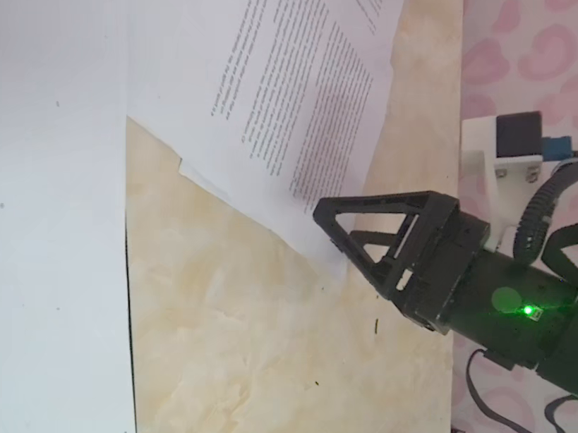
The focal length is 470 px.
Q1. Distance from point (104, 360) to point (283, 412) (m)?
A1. About 0.180 m, straight-line.

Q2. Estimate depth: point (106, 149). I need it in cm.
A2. About 23.2 cm.

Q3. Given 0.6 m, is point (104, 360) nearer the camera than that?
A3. yes

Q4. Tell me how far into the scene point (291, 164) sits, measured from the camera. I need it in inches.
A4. Roughly 14.5 in from the viewpoint.

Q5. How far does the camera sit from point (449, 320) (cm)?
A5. Somewhere near 33.8 cm.

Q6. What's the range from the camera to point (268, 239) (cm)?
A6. Its depth is about 34.9 cm.

